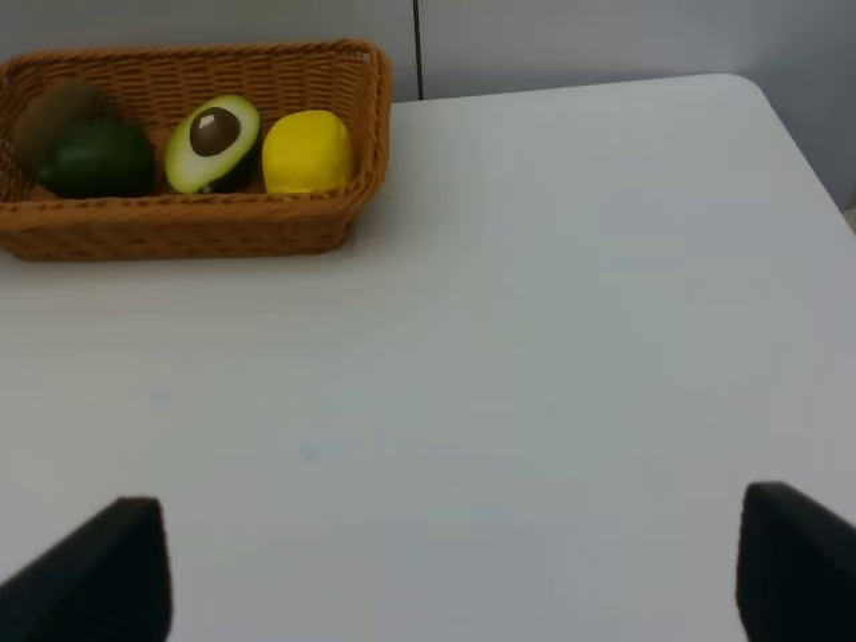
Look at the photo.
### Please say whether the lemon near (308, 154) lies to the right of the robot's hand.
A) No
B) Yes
A

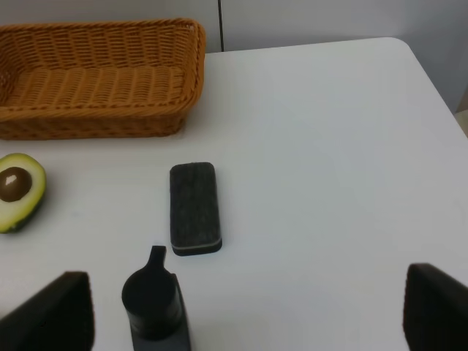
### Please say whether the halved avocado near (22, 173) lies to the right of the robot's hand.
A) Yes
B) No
B

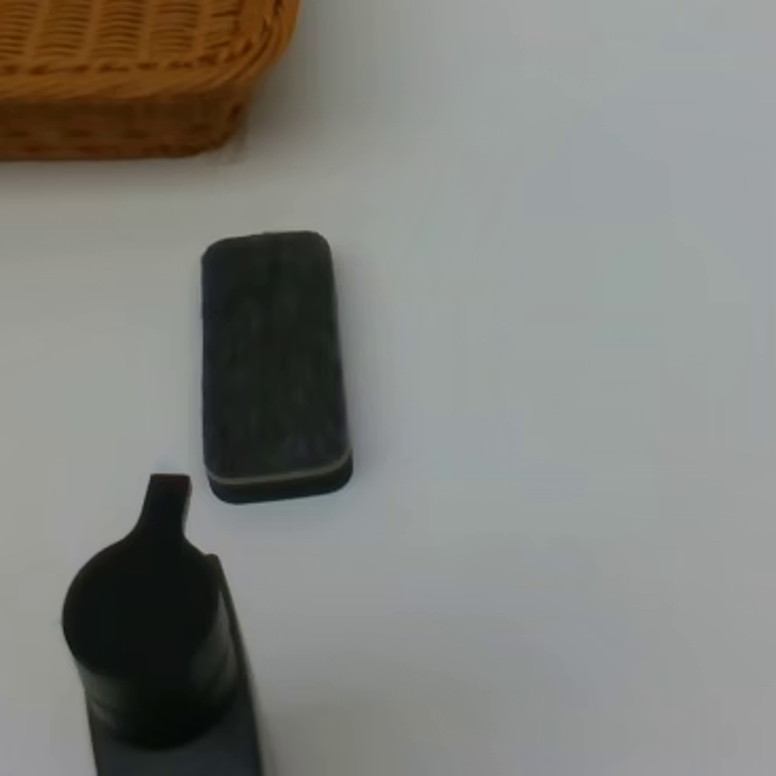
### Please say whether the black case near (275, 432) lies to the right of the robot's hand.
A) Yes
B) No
B

